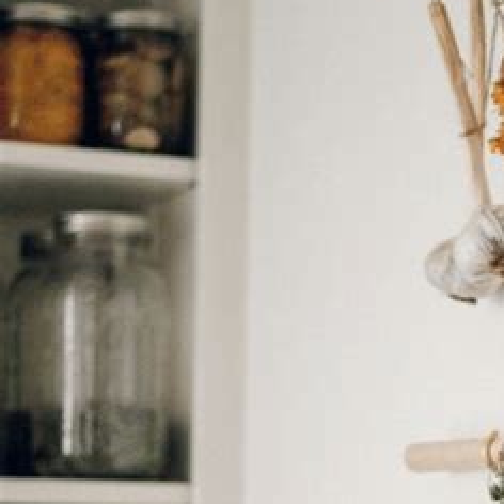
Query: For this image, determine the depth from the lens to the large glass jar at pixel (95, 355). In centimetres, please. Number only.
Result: 338.4
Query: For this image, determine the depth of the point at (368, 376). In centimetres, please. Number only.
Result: 313.3
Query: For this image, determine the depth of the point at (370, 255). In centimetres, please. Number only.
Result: 313.7
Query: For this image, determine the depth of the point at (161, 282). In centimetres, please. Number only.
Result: 344.5
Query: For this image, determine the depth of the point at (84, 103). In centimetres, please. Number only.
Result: 341.9
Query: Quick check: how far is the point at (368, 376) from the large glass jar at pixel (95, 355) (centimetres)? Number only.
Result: 40.2
